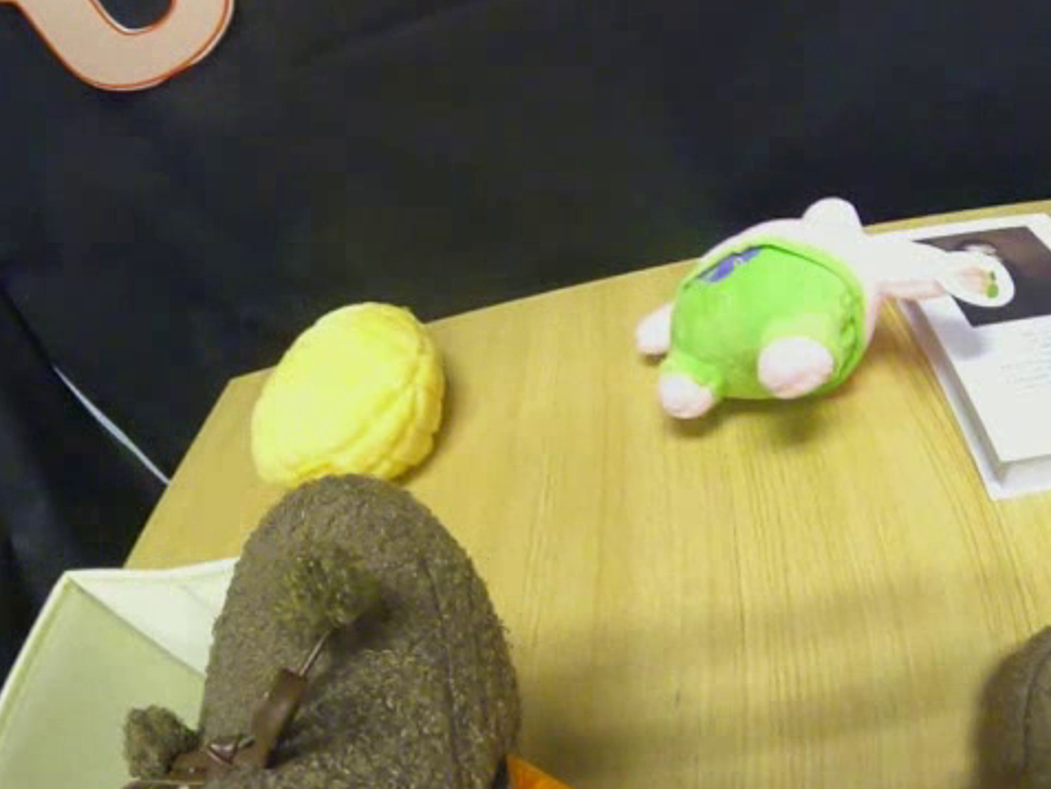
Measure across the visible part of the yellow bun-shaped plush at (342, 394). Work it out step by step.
Actual span ≈ 13.6 cm
Opposite edges: (258, 400), (443, 387)
Apparent span = √((443 − 258)² + (400 − 387)²) = 185 px
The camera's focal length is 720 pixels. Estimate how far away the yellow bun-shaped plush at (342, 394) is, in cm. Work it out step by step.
Depth = focal length × actual span ÷ apparent span = 720 × 13.6 ÷ 185 = 52.9 cm
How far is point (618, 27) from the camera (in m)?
0.505
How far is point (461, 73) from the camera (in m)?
0.570
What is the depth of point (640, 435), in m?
0.475
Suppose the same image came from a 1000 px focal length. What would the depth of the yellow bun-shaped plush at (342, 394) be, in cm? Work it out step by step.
Depth = focal length × actual span ÷ apparent span = 1000 × 13.6 ÷ 185 = 73.5 cm
